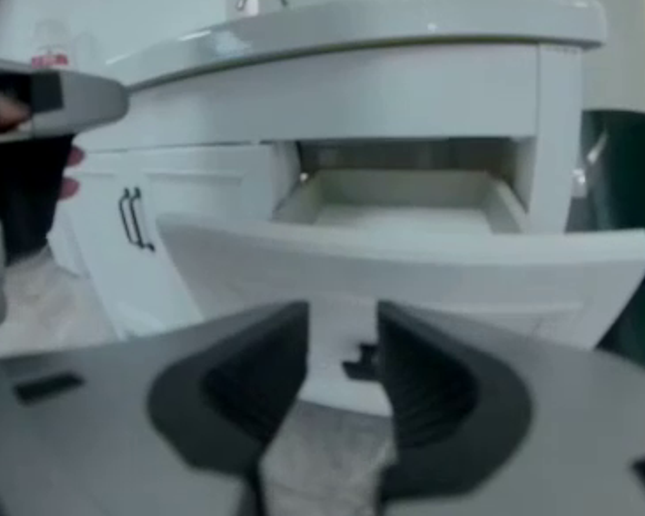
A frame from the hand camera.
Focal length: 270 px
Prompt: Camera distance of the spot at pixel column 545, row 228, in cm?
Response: Around 24.2 cm

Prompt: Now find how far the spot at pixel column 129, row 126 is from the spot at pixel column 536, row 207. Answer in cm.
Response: Around 58.0 cm

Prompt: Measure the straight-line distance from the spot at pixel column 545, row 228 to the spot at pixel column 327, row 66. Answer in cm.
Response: Around 29.8 cm

